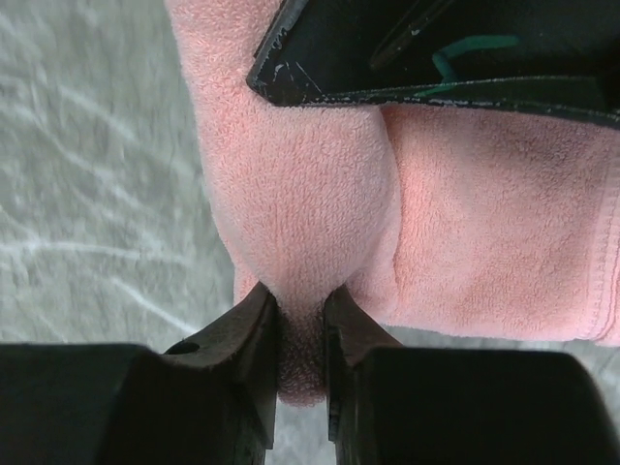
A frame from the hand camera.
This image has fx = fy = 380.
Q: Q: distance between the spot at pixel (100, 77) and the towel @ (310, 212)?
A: 131 mm
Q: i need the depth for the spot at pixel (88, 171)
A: 188 mm
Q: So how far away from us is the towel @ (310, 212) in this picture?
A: 108 mm
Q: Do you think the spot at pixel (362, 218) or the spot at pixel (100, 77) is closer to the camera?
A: The spot at pixel (362, 218)
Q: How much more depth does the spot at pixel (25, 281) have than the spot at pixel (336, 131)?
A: 112 mm
